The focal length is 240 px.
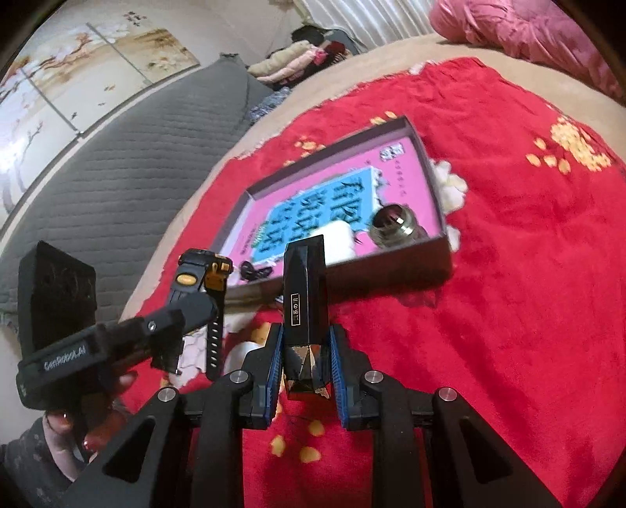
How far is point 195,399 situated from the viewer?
0.218 feet

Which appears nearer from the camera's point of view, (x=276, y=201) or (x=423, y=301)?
(x=423, y=301)

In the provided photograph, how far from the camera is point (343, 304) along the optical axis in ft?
0.620

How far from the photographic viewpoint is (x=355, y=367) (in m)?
0.084

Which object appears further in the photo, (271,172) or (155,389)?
(271,172)

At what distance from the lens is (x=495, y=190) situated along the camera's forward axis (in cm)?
15.4

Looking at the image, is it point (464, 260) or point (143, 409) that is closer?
point (143, 409)

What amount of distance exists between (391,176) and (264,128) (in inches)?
32.67

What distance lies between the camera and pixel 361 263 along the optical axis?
15.8 centimetres

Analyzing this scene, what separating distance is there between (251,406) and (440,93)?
0.468 metres

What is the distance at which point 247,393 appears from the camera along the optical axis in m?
0.072

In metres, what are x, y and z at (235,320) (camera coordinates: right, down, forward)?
(-0.082, 0.058, 0.257)

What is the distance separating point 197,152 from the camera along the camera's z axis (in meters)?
0.943

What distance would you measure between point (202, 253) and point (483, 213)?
8.52 inches

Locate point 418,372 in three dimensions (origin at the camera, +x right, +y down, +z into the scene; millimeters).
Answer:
(66, 63, 126)

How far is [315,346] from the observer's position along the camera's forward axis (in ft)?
0.331

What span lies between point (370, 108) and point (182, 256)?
1.447 ft
